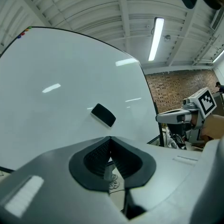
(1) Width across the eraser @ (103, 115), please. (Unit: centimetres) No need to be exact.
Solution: Somewhere near 7cm.
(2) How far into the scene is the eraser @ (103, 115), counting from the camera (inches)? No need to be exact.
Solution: Approximately 13in.
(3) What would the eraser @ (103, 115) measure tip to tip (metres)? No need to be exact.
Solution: Maybe 0.12m.
